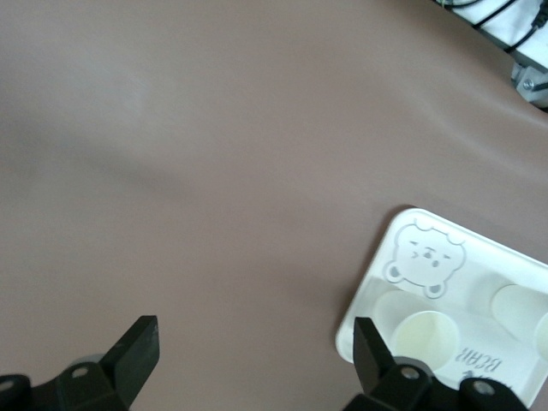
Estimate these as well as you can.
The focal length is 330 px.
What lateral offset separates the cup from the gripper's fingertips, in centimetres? right by 18.0
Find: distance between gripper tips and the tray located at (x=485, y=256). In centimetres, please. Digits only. 39.8
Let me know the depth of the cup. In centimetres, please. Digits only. 37.6
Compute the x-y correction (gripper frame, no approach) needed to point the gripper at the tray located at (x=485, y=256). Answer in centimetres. right by 28.8, then down by 2.5
